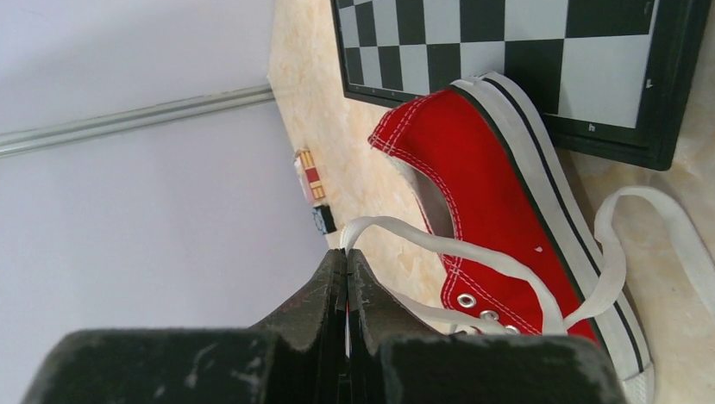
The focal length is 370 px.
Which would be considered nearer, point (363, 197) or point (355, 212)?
point (363, 197)

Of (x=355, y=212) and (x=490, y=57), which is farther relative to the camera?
(x=355, y=212)

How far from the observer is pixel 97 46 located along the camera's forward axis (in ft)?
1.83

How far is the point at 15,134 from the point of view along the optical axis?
2.200 ft

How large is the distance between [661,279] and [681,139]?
0.230 ft

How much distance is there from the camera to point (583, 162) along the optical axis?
20.0 cm

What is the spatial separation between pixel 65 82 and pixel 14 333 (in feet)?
1.43

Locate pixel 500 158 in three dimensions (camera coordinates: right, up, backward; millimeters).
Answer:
(70, 22, -183)

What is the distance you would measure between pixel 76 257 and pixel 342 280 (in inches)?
30.31

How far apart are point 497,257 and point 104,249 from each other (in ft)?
2.45

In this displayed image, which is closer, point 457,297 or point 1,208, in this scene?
point 457,297

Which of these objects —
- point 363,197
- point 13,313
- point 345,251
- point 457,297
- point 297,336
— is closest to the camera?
point 297,336

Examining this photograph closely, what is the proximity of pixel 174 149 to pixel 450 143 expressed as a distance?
2.378 ft

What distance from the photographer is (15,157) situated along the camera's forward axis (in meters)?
0.69

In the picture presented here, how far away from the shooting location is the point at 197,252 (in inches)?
29.01

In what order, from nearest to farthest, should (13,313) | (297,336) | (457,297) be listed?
(297,336)
(457,297)
(13,313)

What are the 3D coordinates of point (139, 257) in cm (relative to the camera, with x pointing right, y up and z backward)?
(-41.7, -10.5, -70.5)

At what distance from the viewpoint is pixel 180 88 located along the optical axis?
737 millimetres

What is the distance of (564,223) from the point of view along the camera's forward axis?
0.19m

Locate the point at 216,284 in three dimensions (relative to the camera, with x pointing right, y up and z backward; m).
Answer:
(-0.279, -0.163, -0.733)

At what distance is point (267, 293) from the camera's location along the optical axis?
0.76 metres

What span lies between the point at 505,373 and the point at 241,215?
78.9 centimetres

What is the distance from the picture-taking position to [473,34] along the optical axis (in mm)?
218
